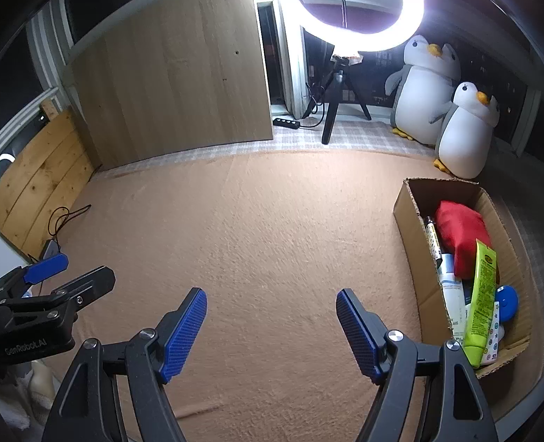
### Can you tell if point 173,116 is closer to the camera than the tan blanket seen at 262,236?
no

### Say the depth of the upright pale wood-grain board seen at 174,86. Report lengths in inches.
approximately 15.1 in

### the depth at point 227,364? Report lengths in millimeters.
approximately 199 mm

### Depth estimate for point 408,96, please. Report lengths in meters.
approximately 0.359 m

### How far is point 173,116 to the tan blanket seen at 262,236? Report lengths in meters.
approximately 0.380 m

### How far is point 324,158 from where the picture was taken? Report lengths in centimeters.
approximately 39.6 cm

